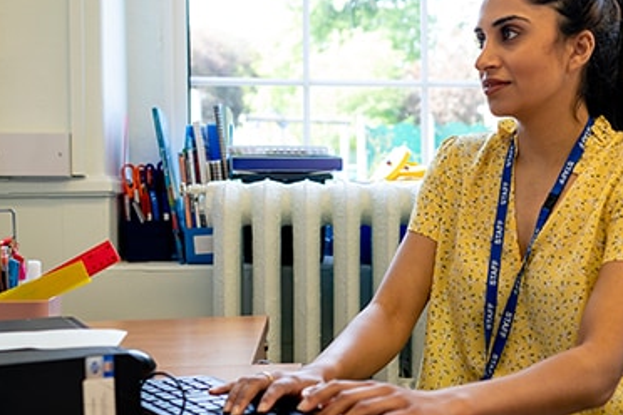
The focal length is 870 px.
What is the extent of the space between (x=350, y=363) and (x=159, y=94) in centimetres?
125

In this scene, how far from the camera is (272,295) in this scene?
202cm

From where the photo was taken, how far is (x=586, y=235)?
1278mm

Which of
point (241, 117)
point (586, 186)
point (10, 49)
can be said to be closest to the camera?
point (586, 186)

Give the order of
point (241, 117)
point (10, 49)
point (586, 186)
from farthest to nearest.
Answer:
point (241, 117) → point (10, 49) → point (586, 186)

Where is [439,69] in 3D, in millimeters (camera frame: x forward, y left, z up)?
(2466, -361, 390)

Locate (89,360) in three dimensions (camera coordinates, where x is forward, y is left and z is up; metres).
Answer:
(0.75, 0.19, -0.13)

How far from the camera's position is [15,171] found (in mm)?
1935

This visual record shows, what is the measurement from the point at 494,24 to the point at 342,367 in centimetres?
59

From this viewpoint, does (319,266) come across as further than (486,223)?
Yes

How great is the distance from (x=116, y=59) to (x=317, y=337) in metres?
0.85

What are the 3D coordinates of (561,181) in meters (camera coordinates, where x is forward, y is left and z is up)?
(1.33, -0.38, 0.04)

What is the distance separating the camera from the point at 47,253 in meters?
1.98

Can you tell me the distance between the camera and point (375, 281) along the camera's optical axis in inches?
81.1

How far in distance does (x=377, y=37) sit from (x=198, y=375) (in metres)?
1.53

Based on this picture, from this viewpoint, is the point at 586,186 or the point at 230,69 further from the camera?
the point at 230,69

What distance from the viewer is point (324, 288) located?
7.18ft

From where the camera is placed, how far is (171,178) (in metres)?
2.11

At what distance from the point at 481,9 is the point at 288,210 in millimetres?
775

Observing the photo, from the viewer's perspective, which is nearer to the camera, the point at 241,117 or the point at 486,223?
the point at 486,223

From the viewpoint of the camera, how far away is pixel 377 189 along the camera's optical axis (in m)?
2.06

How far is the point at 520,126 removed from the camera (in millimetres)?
1445

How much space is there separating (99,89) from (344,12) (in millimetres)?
782
